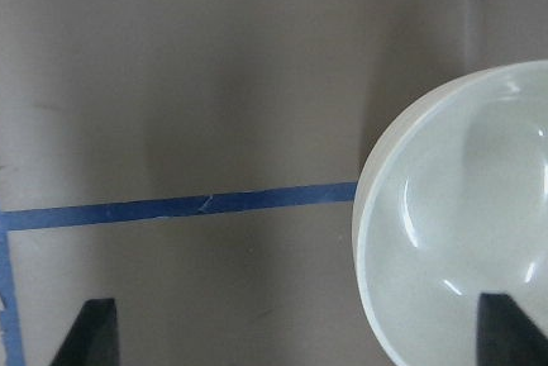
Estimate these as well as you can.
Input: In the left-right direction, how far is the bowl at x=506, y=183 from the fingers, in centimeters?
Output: right: 11.9 centimeters
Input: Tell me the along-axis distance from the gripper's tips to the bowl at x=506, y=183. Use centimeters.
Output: approx. 14.2 centimeters
